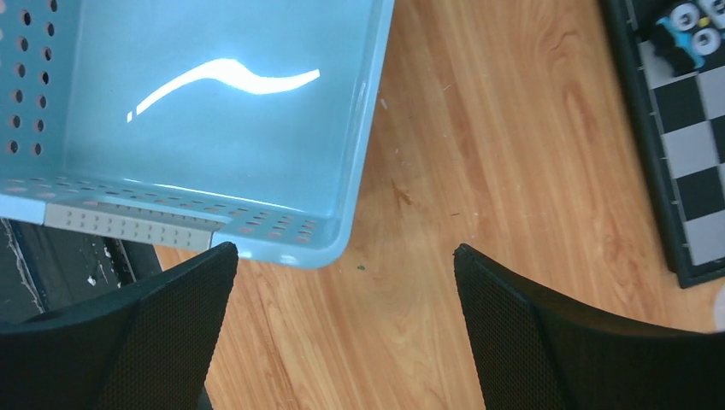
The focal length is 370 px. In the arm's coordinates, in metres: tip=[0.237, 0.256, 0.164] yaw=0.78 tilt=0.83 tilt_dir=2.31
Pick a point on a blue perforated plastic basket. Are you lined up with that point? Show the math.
Blue perforated plastic basket: at (187, 106)
Where the gripper would land if lowered straight down: (344, 240)
Gap right in the picture ~ -0.116 m
Gap up in the picture ~ 0.086 m
Picture right, in the arm's axes = (cos(yaw), sin(yaw)) = (cos(0.78), sin(0.78)) = (0.711, 0.703)
Picture up, in the arm's axes = (-sin(yaw), cos(yaw)) = (-0.703, 0.711)
Move = gap right * picture right + gap up * picture up = -0.116 * (0.711, 0.703) + 0.086 * (-0.703, 0.711) = (-0.143, -0.020) m
Goal = tip + move = (0.237, 0.256) + (-0.143, -0.020) = (0.094, 0.236) m
Length of the move = sqrt((-0.143)**2 + (-0.020)**2) = 0.144 m
Lined up (within 0.02 m)? 0.144 >= 0.02, so no
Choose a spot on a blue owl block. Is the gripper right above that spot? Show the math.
Blue owl block: at (686, 36)
Where the gripper would land if lowered straight down: (344, 240)
Gap right in the picture ~ 0.238 m
Gap up in the picture ~ 0.132 m
Picture right, in the arm's axes = (cos(yaw), sin(yaw)) = (cos(0.78), sin(0.78)) = (0.711, 0.703)
Picture up, in the arm's axes = (-sin(yaw), cos(yaw)) = (-0.703, 0.711)
Move = gap right * picture right + gap up * picture up = 0.238 * (0.711, 0.703) + 0.132 * (-0.703, 0.711) = (0.076, 0.261) m
Goal = tip + move = (0.237, 0.256) + (0.076, 0.261) = (0.313, 0.517) m
Length of the move = sqrt(0.076**2 + 0.261**2) = 0.272 m
Lined up (within 0.02 m)? 0.272 >= 0.02, so no
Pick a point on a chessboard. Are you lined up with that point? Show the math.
Chessboard: at (675, 104)
Where the gripper would land if lowered straight down: (344, 240)
Gap right in the picture ~ 0.251 m
Gap up in the picture ~ 0.090 m
Picture right, in the arm's axes = (cos(yaw), sin(yaw)) = (cos(0.78), sin(0.78)) = (0.711, 0.703)
Picture up, in the arm's axes = (-sin(yaw), cos(yaw)) = (-0.703, 0.711)
Move = gap right * picture right + gap up * picture up = 0.251 * (0.711, 0.703) + 0.090 * (-0.703, 0.711) = (0.115, 0.240) m
Goal = tip + move = (0.237, 0.256) + (0.115, 0.240) = (0.352, 0.496) m
Length of the move = sqrt(0.115**2 + 0.240**2) = 0.266 m
Lined up (within 0.02 m)? 0.266 >= 0.02, so no
